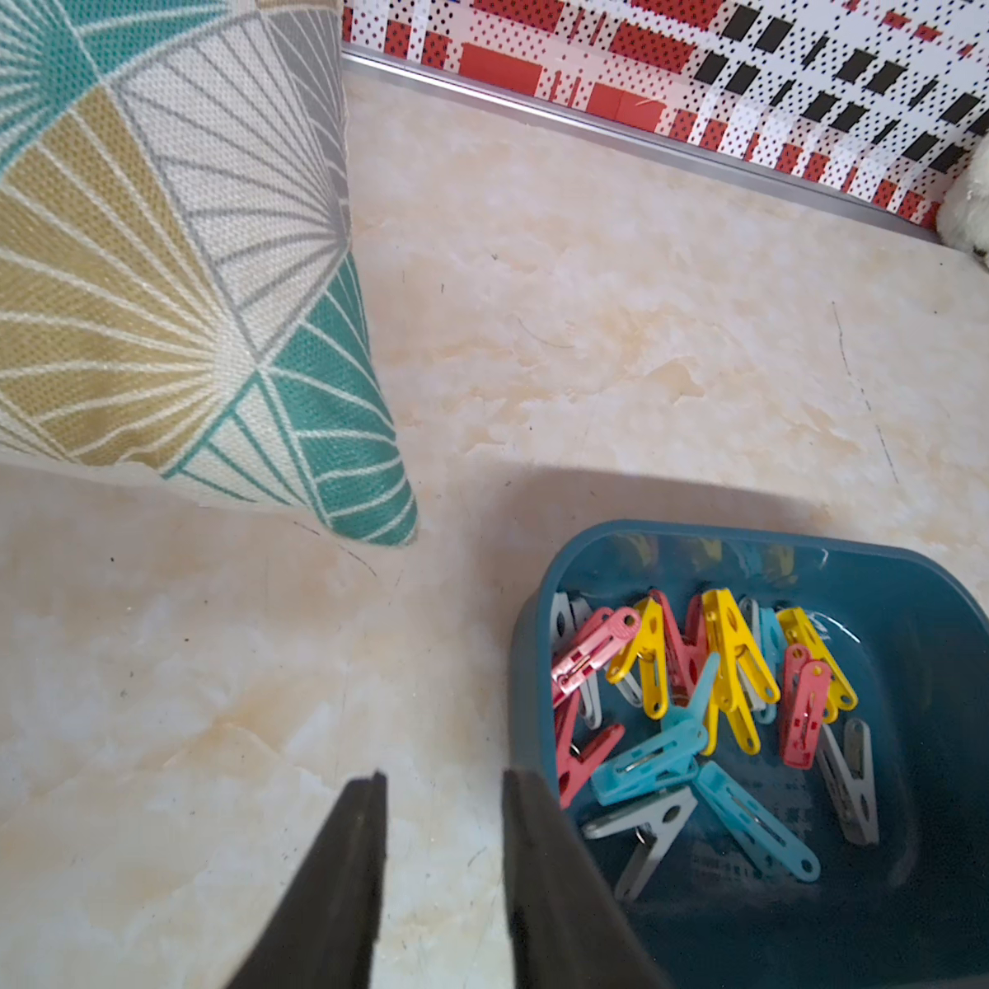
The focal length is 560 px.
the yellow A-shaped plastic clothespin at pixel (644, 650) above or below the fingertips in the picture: Above.
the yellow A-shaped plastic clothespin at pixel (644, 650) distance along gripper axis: 14.9 centimetres.
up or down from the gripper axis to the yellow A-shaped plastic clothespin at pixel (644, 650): Down.
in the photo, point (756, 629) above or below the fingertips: Above.
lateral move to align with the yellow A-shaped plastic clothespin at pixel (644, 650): Right by 10.0 centimetres.
